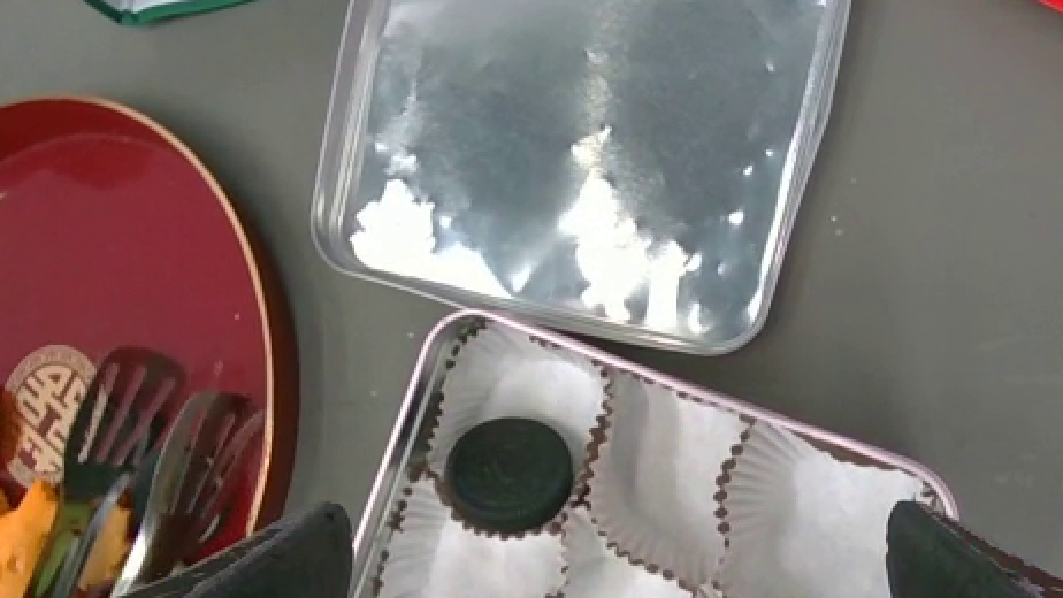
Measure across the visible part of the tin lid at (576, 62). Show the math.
Actual span ~ 18.9 cm
Edges: (351, 14), (825, 116)
Apparent span = sqrt((825 - 351)**2 + (116 - 14)**2) = 485 px
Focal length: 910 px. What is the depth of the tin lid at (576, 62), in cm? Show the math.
Distance = focal length * actual span / apparent span = 910 * 18.9 / 485 = 35.5 cm
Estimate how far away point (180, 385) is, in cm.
40.4
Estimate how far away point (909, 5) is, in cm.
32.0
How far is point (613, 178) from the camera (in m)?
0.335
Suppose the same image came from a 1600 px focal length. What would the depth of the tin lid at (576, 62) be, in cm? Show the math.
Distance = focal length * actual span / apparent span = 1600 * 18.9 / 485 = 62.4 cm
